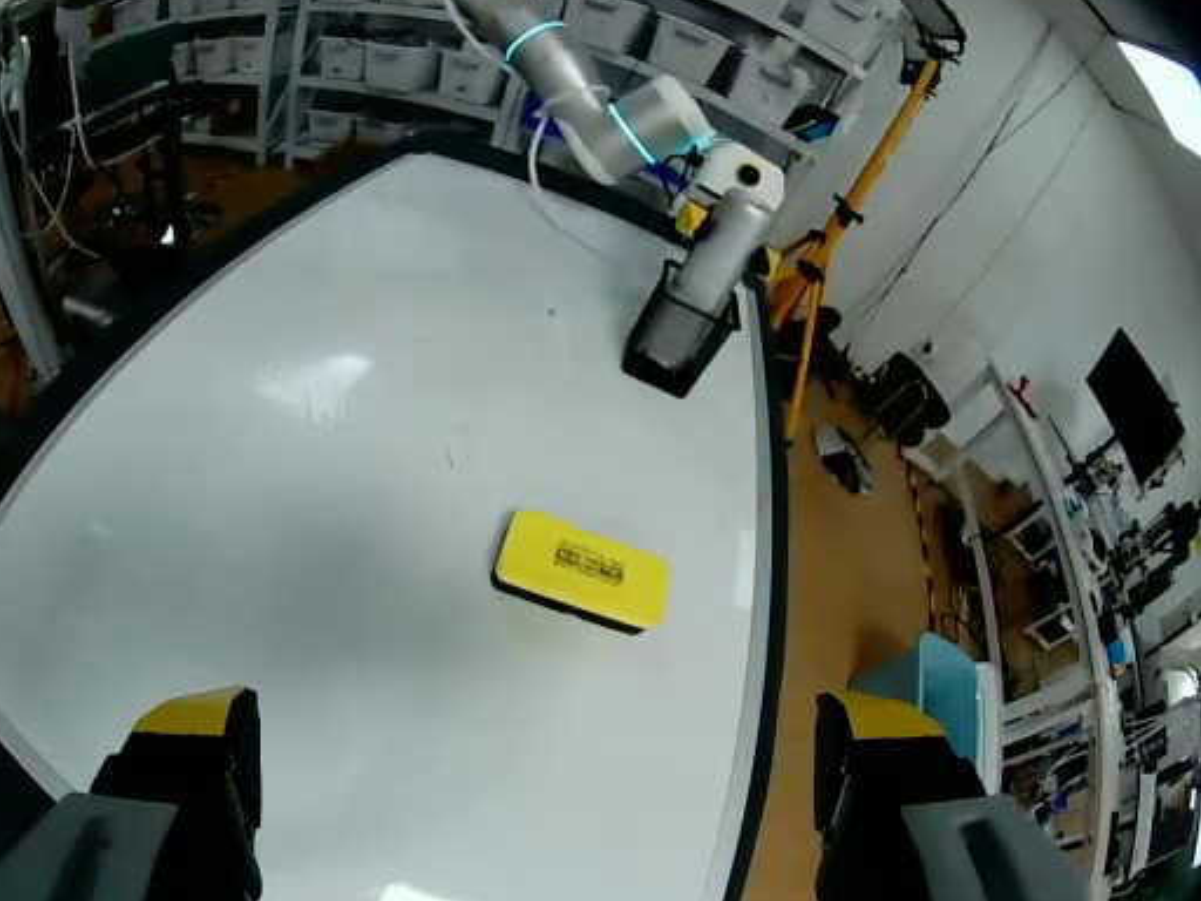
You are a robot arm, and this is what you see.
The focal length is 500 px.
the eraser vs the holder, which is further away
The holder
what length is the eraser
Approximately 113 mm
distance from the holder at [681, 334] to the eraser at [582, 568]?
Approximately 242 mm
